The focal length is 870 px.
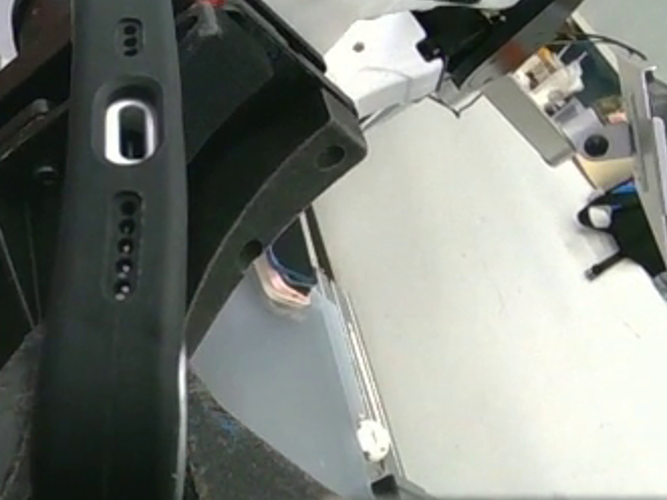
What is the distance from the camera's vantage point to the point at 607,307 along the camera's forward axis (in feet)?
8.773

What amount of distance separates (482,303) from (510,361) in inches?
8.50

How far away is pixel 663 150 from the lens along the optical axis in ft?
2.538

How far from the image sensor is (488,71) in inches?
22.27

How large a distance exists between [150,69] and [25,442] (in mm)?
45

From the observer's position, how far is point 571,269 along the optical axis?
2.773m

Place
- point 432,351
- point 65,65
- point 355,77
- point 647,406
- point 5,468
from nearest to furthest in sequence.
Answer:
point 5,468
point 65,65
point 355,77
point 647,406
point 432,351

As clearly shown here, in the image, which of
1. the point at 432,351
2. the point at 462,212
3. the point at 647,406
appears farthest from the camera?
the point at 462,212

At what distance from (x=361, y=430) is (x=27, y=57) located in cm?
78.8

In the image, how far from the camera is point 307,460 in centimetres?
82.3

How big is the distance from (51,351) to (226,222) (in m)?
0.140

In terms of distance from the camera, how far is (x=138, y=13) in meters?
0.106

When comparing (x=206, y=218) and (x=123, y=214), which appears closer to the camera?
(x=123, y=214)

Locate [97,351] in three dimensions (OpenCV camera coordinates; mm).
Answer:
(-22, 10, 80)

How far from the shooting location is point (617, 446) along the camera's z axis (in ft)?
8.136

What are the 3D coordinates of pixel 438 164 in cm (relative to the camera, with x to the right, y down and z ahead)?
(34.0, -29.7, 318.0)

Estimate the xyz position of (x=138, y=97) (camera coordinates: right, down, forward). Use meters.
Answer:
(-0.023, -0.018, 0.101)

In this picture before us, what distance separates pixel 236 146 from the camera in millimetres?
224

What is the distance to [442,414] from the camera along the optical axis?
2.738 m

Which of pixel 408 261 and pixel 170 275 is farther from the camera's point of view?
pixel 408 261

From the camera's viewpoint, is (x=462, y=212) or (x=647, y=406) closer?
(x=647, y=406)

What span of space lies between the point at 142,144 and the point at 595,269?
9.005 ft

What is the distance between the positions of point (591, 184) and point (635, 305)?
435 mm
